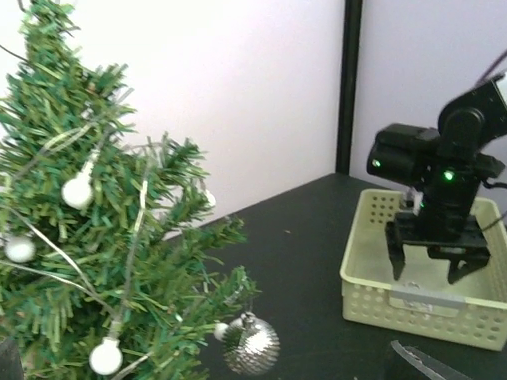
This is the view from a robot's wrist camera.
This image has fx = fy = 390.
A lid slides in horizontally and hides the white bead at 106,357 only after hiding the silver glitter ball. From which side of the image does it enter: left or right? right
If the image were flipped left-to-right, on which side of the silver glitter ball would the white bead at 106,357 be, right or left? right
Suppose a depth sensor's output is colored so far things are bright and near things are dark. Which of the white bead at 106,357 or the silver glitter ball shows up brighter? the silver glitter ball
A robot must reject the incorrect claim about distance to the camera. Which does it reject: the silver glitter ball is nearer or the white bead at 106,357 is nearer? the silver glitter ball is nearer
